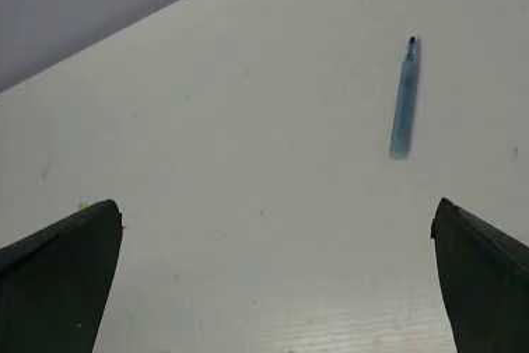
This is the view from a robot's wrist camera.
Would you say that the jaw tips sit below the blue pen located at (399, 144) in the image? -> Yep.
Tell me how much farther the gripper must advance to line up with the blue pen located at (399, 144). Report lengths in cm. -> It's 19.3 cm.
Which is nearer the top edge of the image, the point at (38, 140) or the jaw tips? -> The point at (38, 140) is nearer the top of the image than the jaw tips.
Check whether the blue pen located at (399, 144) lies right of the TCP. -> Yep.
